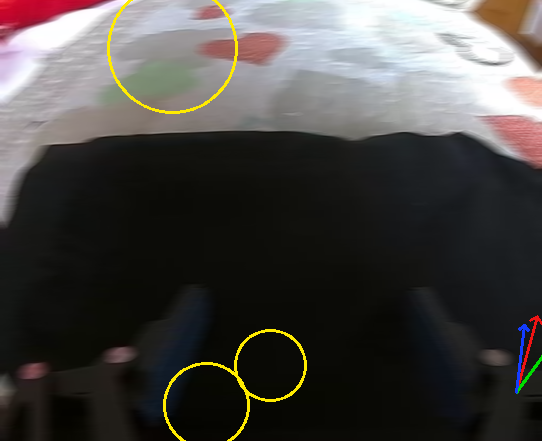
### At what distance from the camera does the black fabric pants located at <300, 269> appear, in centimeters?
12.9 cm.

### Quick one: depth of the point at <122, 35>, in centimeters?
35.2 cm.

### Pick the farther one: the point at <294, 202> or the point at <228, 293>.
The point at <294, 202>.

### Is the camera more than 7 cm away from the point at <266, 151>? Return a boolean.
True

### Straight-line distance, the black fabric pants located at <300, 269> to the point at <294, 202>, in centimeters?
3.2 cm.

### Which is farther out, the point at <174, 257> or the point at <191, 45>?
The point at <191, 45>.

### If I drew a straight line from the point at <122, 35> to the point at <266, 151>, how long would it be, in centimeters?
34.7 cm.

